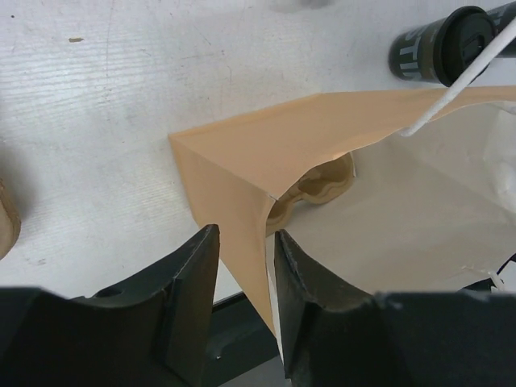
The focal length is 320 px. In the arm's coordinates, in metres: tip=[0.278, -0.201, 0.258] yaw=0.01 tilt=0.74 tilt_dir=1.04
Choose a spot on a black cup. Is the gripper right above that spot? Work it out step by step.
Black cup: at (434, 52)
Going straight down, the gripper lands at: (164, 160)
Gap right in the image ≈ 0.303 m
Gap up in the image ≈ 0.123 m
Image right, in the arm's axes = (cos(yaw), sin(yaw)) = (cos(0.01), sin(0.01)) = (1.000, 0.010)
Image up, in the arm's axes = (-sin(yaw), cos(yaw)) = (-0.010, 1.000)
Move = gap right · image right + gap up · image up = 0.303 · (1.000, 0.010) + 0.123 · (-0.010, 1.000) = (0.302, 0.126) m
New position = tip + move = (0.278, -0.201) + (0.302, 0.126) = (0.580, -0.075) m
Distance to move = √(0.302² + 0.126²) = 0.327 m
Lined up (within 0.02 m)? 0.327 ≥ 0.02, so no
